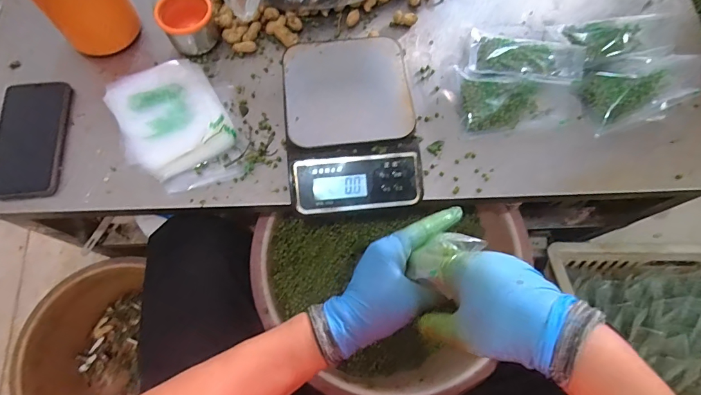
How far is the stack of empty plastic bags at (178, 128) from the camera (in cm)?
48.2
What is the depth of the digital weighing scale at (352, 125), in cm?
46.6
